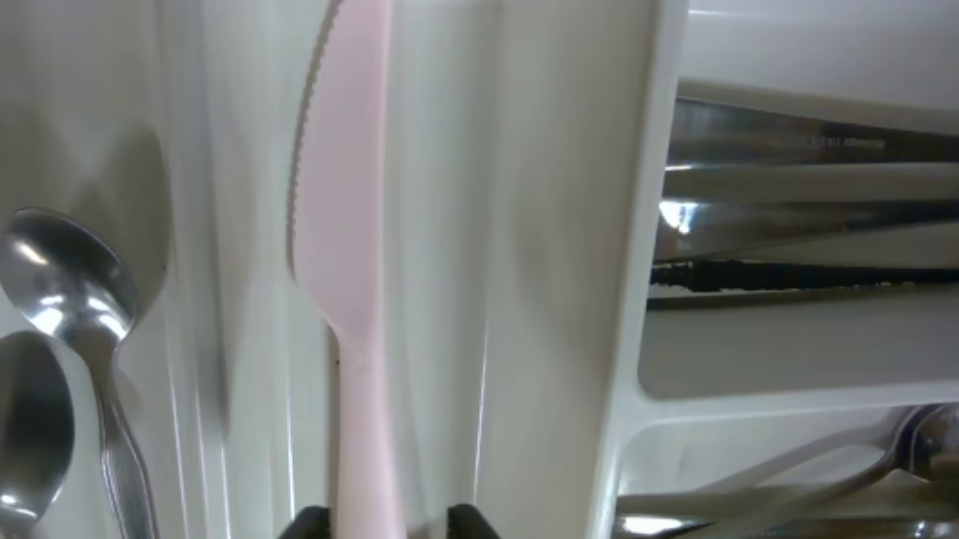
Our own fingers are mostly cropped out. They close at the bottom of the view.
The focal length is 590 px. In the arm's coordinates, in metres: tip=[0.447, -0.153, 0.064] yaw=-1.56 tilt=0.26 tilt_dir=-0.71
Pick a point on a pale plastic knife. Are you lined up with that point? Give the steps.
Pale plastic knife: pixel (338, 171)
Where the gripper would land: (347, 388)
Error right in the image ~ -0.001 m
Error up in the image ~ 0.057 m
Image right, in the arm's axes = (cos(yaw), sin(yaw)) = (cos(-1.56), sin(-1.56)) = (0.011, -1.000)
Image up, in the arm's axes = (-sin(yaw), cos(yaw)) = (1.000, 0.011)
Move = error right * image right + error up * image up = -0.001 * (0.011, -1.000) + 0.057 * (1.000, 0.011) = (0.057, 0.002) m
Target = tip + move = (0.447, -0.153) + (0.057, 0.002) = (0.504, -0.151) m
Distance to move = sqrt(0.057**2 + 0.002**2) = 0.057 m
Lined up (within 0.02 m)? 0.057 >= 0.02, so no
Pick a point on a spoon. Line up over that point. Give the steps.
Spoon: pixel (15, 418)
Where the gripper would land: (347, 388)
Error right in the image ~ -0.080 m
Error up in the image ~ 0.000 m
Image right, in the arm's axes = (cos(yaw), sin(yaw)) = (cos(-1.56), sin(-1.56)) = (0.011, -1.000)
Image up, in the arm's axes = (-sin(yaw), cos(yaw)) = (1.000, 0.011)
Move = error right * image right + error up * image up = -0.080 * (0.011, -1.000) + 0.000 * (1.000, 0.011) = (-0.001, 0.080) m
Target = tip + move = (0.447, -0.153) + (-0.001, 0.080) = (0.446, -0.073) m
Distance to move = sqrt((-0.001)**2 + 0.080**2) = 0.080 m
Already lined up (within 0.02 m)? 0.080 >= 0.02, so no
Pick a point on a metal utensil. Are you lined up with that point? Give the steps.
Metal utensil: pixel (709, 538)
Where the gripper would land: (347, 388)
Error right in the image ~ 0.117 m
Error up in the image ~ -0.057 m
Image right, in the arm's axes = (cos(yaw), sin(yaw)) = (cos(-1.56), sin(-1.56)) = (0.011, -1.000)
Image up, in the arm's axes = (-sin(yaw), cos(yaw)) = (1.000, 0.011)
Move = error right * image right + error up * image up = 0.117 * (0.011, -1.000) + (-0.057) * (1.000, 0.011) = (-0.056, -0.118) m
Target = tip + move = (0.447, -0.153) + (-0.056, -0.118) = (0.391, -0.271) m
Distance to move = sqrt((-0.056)**2 + (-0.118)**2) = 0.131 m
Lined up (within 0.02 m)? 0.131 >= 0.02, so no
